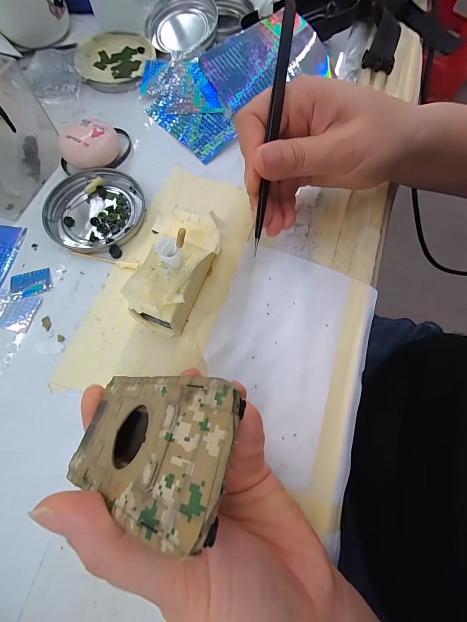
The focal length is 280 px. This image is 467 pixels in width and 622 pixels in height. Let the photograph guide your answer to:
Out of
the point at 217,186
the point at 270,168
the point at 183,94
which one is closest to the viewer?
the point at 270,168

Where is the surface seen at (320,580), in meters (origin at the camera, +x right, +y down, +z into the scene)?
(0.037, 0.113, 0.117)

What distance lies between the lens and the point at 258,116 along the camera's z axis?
0.161m

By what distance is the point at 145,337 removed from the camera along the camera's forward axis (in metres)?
0.199

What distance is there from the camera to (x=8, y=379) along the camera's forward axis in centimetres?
18.9

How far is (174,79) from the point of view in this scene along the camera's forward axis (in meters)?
0.272

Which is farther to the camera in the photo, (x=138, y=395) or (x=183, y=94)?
(x=183, y=94)

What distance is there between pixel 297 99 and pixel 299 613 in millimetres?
242

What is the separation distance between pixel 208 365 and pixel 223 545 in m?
0.101

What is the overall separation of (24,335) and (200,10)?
1.255 feet

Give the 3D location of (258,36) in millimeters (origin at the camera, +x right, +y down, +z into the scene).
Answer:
(24, -262, 265)

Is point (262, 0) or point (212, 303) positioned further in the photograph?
point (262, 0)

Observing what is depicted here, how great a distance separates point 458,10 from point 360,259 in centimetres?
193.8

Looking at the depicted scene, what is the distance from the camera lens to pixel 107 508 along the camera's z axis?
0.097 m

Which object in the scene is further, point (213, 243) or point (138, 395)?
point (213, 243)

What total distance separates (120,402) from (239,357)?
3.32 inches

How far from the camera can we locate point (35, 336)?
0.198 m

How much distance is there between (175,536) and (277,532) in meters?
0.075

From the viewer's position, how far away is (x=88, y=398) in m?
0.149

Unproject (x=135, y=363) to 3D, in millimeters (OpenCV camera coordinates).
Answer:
(-67, 36, 192)

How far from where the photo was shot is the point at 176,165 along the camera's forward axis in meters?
0.250

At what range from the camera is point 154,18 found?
302 millimetres

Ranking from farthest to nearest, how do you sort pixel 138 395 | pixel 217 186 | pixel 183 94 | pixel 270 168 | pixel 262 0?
pixel 262 0
pixel 183 94
pixel 217 186
pixel 270 168
pixel 138 395
